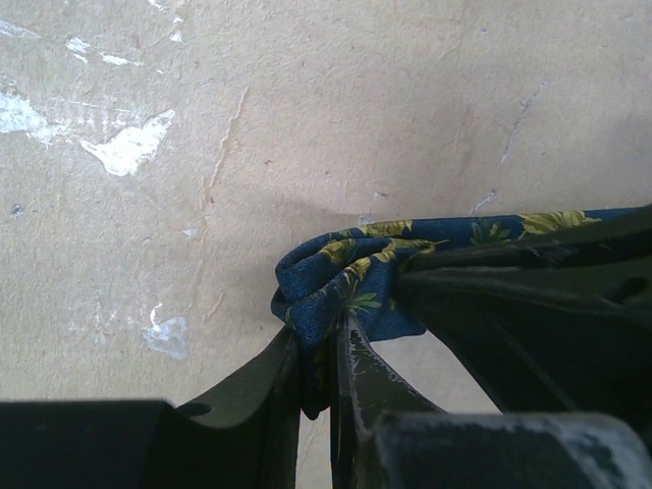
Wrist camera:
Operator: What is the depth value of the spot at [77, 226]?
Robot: The estimated depth of the spot at [77, 226] from the camera is 0.152 metres.
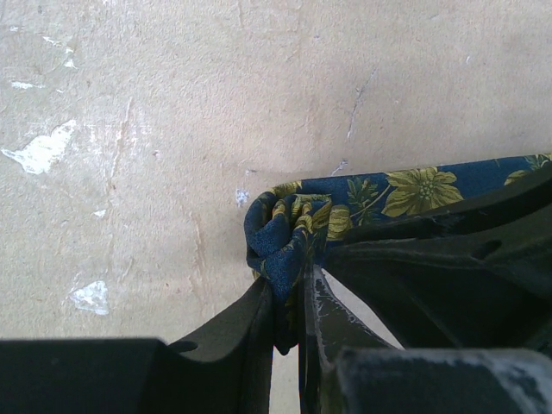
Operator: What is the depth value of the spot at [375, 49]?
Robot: The estimated depth of the spot at [375, 49] from the camera is 0.179 metres.
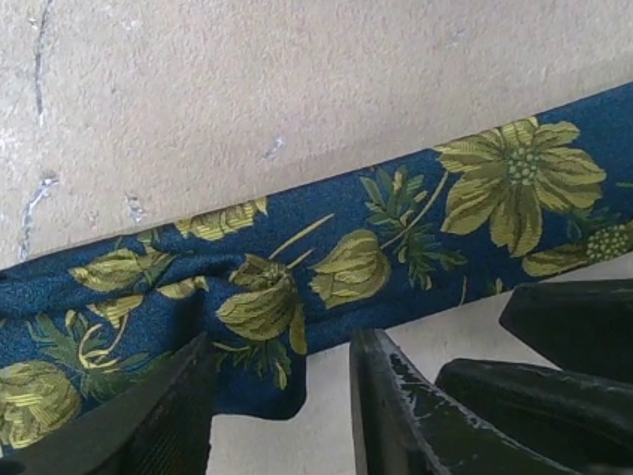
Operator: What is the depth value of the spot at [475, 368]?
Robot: The estimated depth of the spot at [475, 368] from the camera is 0.130 metres.
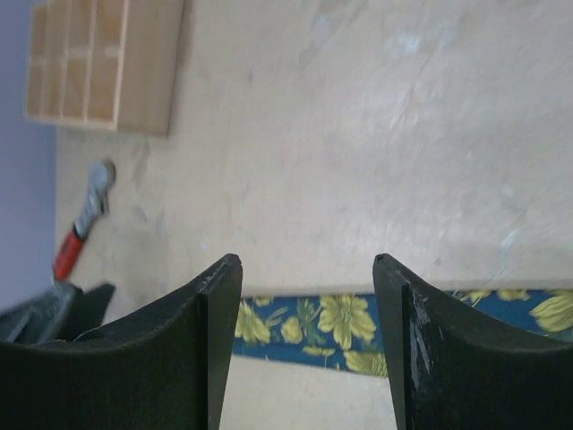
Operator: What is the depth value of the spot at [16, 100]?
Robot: The estimated depth of the spot at [16, 100] from the camera is 0.651 metres.
